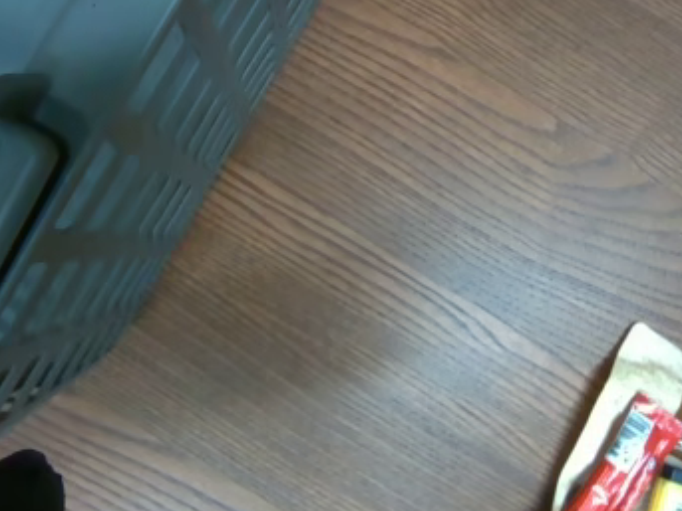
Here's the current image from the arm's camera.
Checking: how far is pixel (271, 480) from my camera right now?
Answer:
0.384 m
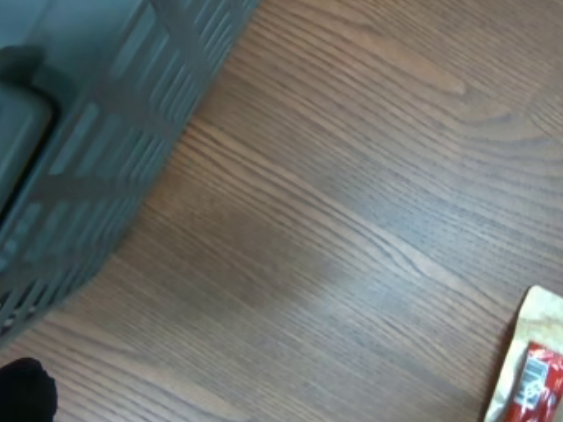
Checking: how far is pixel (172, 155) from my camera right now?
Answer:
0.386 m
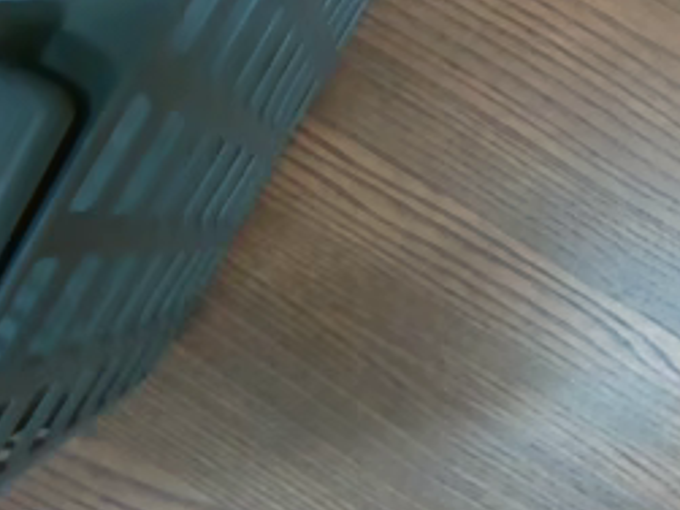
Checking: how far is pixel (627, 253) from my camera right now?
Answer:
0.372 m
